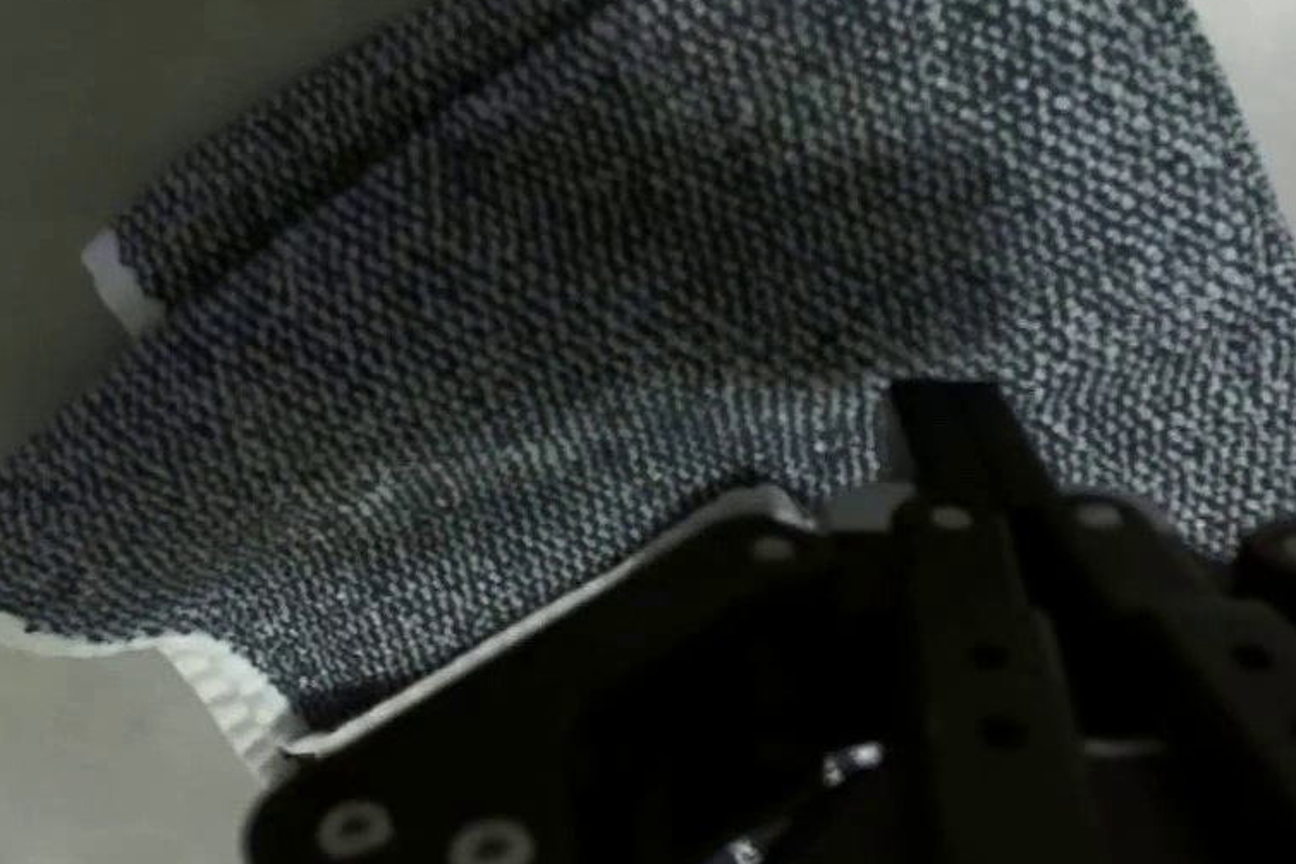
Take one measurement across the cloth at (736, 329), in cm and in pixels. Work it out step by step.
Real size: about 22.7 cm
Edges: (36, 643), (1234, 106)
Size in the image = sqrt((1234 - 36)^2 + (643 - 106)^2) = 1313 px
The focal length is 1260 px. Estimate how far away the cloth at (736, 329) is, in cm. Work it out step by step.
Depth = focal length * real size / size in the image = 1260 * 22.7 / 1313 = 21.8 cm
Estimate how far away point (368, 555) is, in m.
0.25
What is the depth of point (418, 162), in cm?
21.1
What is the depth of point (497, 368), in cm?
21.7
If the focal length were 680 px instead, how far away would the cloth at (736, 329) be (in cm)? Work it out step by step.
Depth = focal length * real size / size in the image = 680 * 22.7 / 1313 = 11.8 cm
